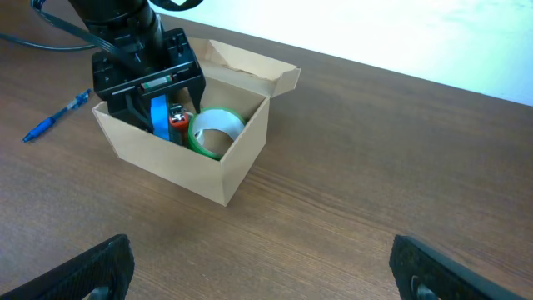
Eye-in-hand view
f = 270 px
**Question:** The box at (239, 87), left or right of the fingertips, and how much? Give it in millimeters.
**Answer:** Best guess: 38 millimeters left.

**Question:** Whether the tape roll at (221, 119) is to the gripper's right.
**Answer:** no

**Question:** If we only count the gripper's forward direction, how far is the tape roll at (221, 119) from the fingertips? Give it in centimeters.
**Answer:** The tape roll at (221, 119) is 32.8 centimeters ahead.

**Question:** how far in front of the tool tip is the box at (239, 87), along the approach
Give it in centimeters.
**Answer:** I'd say 32.5 centimeters.

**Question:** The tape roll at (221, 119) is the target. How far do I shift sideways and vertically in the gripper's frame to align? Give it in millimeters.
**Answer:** It's 69 millimeters left and 61 millimeters down.

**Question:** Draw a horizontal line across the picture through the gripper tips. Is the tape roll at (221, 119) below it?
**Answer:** No.

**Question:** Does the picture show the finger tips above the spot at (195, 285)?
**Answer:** Yes.

